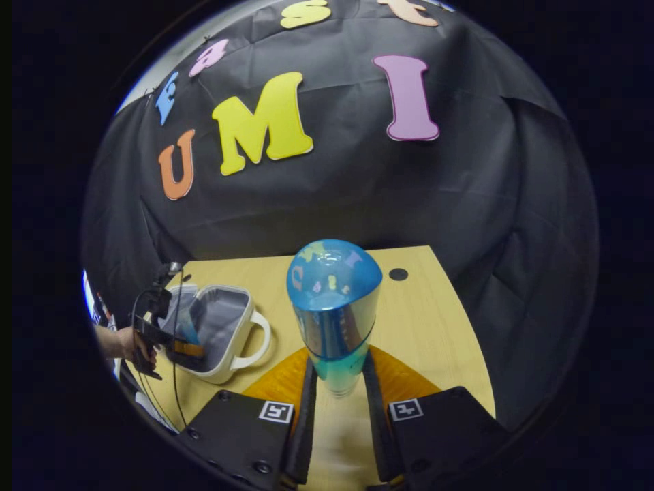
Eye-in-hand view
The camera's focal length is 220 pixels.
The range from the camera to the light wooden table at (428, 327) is 38.8 cm.
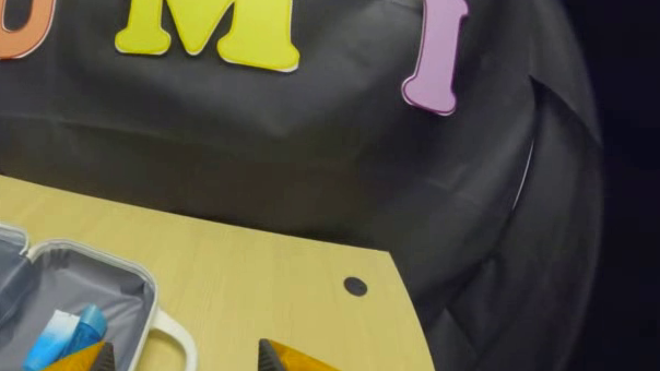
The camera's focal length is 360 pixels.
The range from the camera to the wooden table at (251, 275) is 58.3 cm.
